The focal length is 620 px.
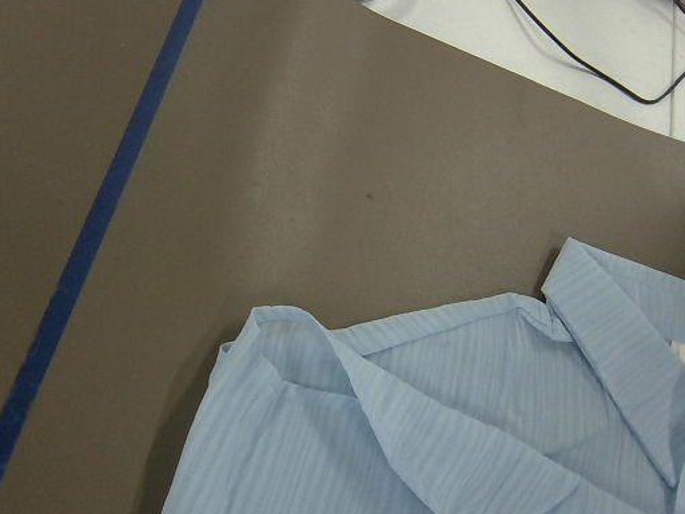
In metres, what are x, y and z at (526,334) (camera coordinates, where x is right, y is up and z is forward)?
(0.096, -0.041, 0.329)

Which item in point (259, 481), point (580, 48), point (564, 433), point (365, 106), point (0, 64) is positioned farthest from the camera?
point (580, 48)

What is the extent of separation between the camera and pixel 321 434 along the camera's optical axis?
10.97 inches

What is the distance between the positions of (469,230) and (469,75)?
10.0 cm

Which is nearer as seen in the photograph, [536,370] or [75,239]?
[75,239]

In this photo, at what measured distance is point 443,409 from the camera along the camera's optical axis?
29.9cm

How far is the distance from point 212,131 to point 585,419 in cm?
24.1

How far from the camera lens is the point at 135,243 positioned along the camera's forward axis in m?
0.279

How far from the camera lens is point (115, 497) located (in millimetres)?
245

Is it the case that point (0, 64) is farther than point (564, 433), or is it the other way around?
point (564, 433)

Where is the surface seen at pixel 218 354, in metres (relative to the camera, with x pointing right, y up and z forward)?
(-0.055, -0.043, 0.272)

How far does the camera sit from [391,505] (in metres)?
0.279

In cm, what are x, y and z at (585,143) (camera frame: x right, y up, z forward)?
(14.9, 7.0, 38.6)

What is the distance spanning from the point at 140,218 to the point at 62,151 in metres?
0.047

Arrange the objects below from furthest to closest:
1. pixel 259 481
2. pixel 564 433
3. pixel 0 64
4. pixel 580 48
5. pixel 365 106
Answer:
pixel 580 48 → pixel 365 106 → pixel 564 433 → pixel 0 64 → pixel 259 481

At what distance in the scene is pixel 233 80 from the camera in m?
0.321

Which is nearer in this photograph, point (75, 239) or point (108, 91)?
point (75, 239)

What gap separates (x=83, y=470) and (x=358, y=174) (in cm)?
19.0

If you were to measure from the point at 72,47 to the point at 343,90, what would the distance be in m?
0.139

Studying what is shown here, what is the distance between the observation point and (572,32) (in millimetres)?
565

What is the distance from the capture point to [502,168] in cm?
35.9

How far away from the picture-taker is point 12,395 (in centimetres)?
24.4

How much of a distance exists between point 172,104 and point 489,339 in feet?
0.653
